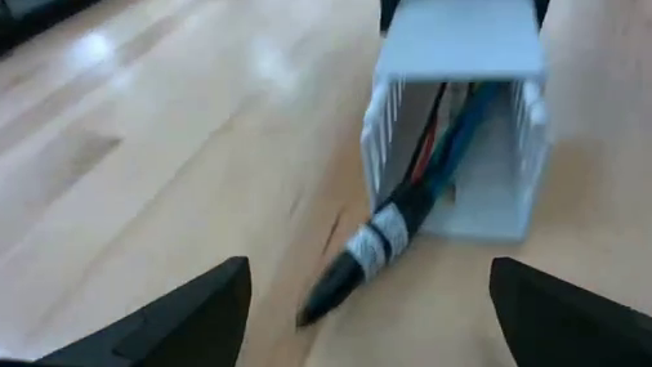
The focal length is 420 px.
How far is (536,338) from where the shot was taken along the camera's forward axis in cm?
8.4

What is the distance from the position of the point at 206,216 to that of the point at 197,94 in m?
0.124

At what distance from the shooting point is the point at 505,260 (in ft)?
0.331

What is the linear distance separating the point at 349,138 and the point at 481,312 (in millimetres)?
121

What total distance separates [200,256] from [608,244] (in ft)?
0.559

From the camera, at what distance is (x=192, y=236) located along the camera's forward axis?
0.196 m

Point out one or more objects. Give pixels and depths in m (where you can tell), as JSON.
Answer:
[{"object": "channel", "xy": [460, 44]}, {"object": "white label", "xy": [373, 242], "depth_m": 0.146}]

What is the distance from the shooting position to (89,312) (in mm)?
171

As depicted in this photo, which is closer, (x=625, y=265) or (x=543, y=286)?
(x=543, y=286)

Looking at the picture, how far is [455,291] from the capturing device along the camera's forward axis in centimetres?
15.5

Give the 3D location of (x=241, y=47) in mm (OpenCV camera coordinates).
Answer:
(-68, -110, 344)

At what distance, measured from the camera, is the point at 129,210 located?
8.50 inches

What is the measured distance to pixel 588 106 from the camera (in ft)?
0.748

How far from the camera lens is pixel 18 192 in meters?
0.239

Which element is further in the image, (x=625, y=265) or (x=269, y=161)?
(x=269, y=161)

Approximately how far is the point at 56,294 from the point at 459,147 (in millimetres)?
186

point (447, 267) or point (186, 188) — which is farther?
point (186, 188)

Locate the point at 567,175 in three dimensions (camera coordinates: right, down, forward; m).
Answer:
(0.113, -0.004, 0.191)
